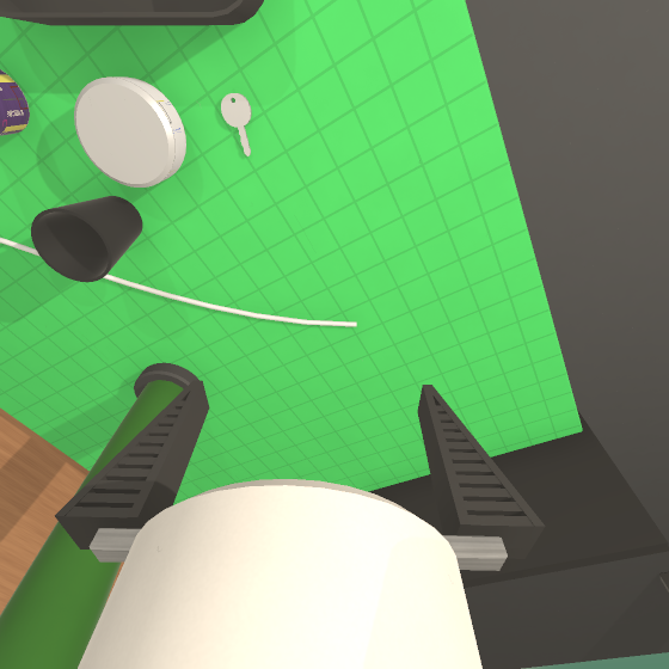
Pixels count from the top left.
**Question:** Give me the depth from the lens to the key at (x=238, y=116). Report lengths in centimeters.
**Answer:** I'd say 33.8 centimeters.

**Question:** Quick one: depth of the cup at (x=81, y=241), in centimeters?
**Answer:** The camera is 37.4 centimeters from the cup at (x=81, y=241).

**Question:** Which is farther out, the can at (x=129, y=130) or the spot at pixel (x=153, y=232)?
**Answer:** Probably the spot at pixel (x=153, y=232).

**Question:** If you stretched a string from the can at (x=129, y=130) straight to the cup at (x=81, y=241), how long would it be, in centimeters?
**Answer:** They're about 12.5 centimeters apart.

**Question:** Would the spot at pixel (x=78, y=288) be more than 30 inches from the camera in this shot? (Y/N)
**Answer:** N

